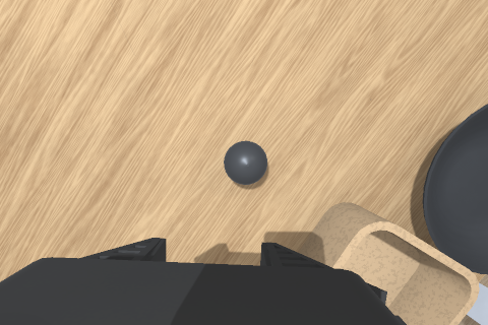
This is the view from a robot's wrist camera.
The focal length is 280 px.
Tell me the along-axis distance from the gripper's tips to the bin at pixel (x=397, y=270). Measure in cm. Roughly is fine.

Around 18 centimeters to go.

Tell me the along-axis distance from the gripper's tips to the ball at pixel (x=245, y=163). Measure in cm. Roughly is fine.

Around 12 centimeters to go.

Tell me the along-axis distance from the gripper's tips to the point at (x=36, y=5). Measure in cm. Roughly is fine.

Around 15 centimeters to go.

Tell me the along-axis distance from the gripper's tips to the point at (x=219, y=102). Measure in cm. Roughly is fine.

Around 17 centimeters to go.

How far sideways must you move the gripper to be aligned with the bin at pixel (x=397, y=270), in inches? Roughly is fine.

Estimate: 8 inches right.

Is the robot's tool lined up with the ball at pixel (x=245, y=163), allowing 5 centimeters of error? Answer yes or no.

Yes.

